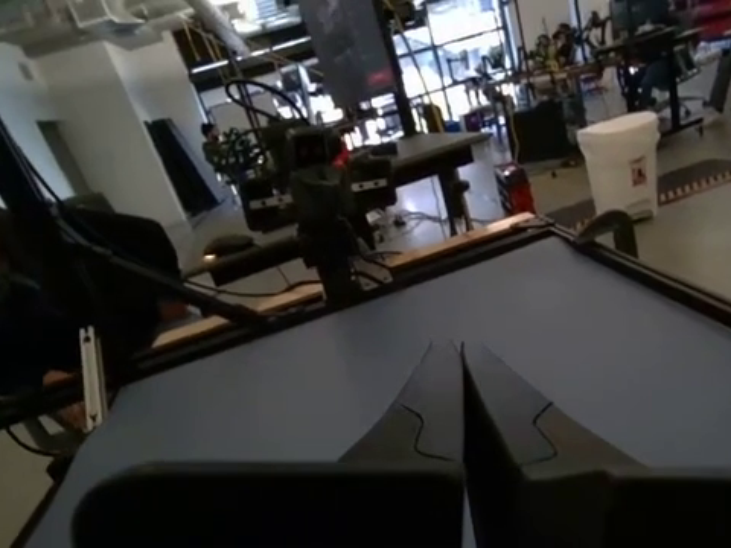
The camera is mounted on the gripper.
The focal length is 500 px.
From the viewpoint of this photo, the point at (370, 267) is 84 cm away.
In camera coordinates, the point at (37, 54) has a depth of 493 cm.
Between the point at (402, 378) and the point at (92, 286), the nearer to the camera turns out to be the point at (402, 378).
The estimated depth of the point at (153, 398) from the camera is 73 cm.
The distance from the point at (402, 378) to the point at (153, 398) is 38 cm.
